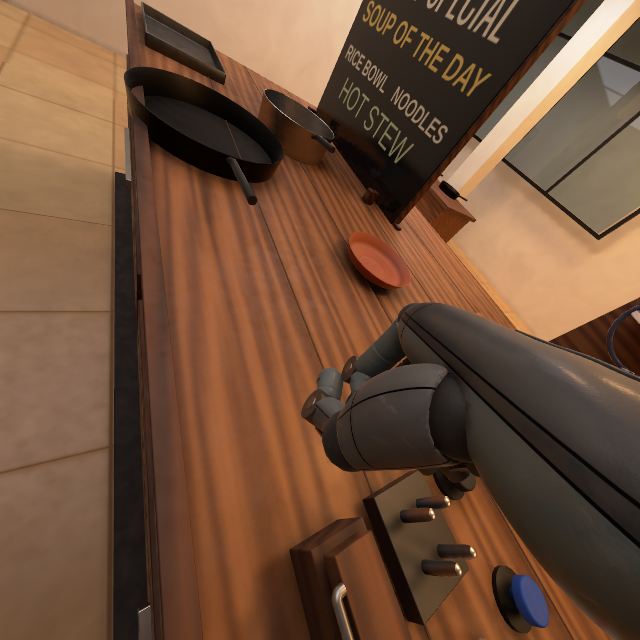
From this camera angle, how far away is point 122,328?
1128 mm

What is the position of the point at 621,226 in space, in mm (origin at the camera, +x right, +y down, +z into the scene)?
(3810, -1181, 3296)

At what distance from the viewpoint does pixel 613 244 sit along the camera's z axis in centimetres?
335.3

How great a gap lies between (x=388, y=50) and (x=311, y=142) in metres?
0.650

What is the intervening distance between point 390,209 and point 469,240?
14.419 feet

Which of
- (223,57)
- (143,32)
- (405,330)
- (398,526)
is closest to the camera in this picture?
(405,330)

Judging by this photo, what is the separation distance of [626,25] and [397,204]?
384.8 cm

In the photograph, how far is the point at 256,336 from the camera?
0.480 metres

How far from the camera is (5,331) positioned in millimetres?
979

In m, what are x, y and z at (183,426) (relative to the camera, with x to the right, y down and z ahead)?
(-0.179, 0.140, 0.343)

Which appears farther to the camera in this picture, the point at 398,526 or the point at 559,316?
the point at 559,316

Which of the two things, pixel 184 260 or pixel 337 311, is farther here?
pixel 337 311

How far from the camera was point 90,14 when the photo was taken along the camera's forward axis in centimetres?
244.8

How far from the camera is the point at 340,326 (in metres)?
0.612

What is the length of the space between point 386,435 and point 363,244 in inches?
33.83

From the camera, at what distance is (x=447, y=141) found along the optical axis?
981 millimetres

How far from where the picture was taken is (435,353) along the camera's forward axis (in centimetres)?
9.5

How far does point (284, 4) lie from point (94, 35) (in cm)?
194.9

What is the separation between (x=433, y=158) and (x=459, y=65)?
11.84 inches

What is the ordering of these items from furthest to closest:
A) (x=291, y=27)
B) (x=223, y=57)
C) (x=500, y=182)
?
1. (x=500, y=182)
2. (x=291, y=27)
3. (x=223, y=57)

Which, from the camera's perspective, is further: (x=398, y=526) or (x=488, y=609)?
(x=488, y=609)

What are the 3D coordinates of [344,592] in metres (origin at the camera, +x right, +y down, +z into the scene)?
(0.023, 0.261, 0.250)

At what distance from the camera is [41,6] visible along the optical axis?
232.5cm
